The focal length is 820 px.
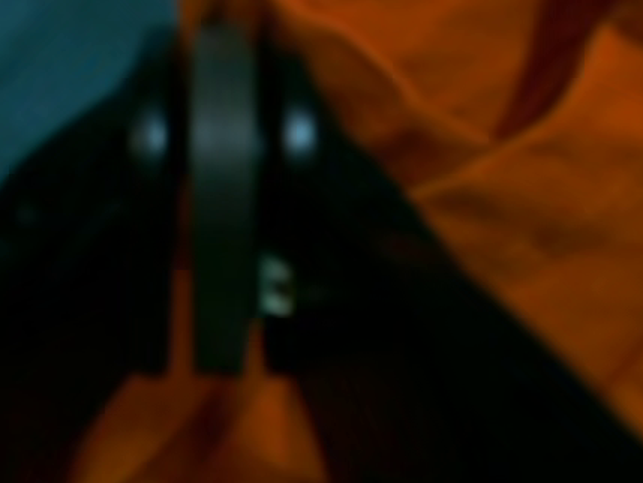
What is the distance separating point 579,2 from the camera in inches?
4.46

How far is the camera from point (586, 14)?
113mm

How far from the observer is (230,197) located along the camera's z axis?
0.290ft

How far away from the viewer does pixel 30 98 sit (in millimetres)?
157

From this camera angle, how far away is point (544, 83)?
11.5 centimetres
